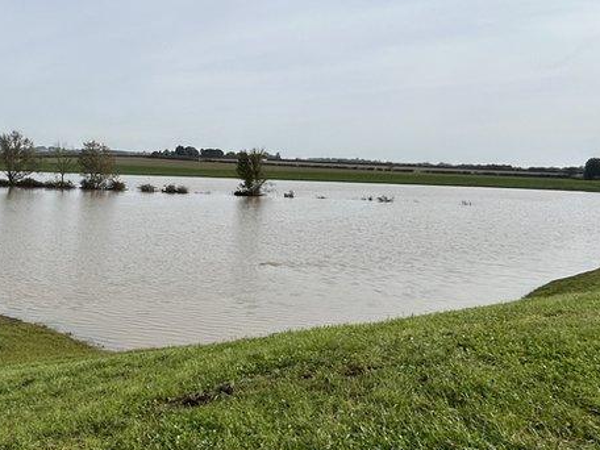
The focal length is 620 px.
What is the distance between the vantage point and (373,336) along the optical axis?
844 centimetres

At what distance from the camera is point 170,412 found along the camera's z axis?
5791 mm

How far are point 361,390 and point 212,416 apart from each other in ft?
4.92

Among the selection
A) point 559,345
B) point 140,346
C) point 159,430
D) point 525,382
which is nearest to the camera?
point 159,430

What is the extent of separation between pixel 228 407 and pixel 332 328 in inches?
179

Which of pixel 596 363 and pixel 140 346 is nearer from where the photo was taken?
pixel 596 363

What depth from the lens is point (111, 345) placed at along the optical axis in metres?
15.5

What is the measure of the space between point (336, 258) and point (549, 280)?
9.48 metres

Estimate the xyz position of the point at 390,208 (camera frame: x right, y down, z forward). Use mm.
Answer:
(9673, -1706, 74455)

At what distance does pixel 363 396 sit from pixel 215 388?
5.06 feet

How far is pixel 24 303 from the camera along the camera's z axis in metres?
19.3

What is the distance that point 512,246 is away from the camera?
41859mm

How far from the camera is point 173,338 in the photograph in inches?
637

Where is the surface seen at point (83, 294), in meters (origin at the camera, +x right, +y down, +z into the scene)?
(-7.74, 2.48, 21.17)

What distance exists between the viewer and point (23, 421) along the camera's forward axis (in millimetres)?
5944

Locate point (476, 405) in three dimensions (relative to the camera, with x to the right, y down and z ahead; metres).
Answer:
(1.50, 1.60, 5.81)

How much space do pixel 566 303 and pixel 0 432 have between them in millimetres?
9640

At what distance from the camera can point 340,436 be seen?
5112mm

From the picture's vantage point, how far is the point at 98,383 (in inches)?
297

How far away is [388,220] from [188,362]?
50.9m

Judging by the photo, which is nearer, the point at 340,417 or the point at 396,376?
the point at 340,417

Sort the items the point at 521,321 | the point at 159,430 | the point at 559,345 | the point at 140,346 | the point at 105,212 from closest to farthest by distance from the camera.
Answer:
the point at 159,430
the point at 559,345
the point at 521,321
the point at 140,346
the point at 105,212

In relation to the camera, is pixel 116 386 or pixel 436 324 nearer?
pixel 116 386
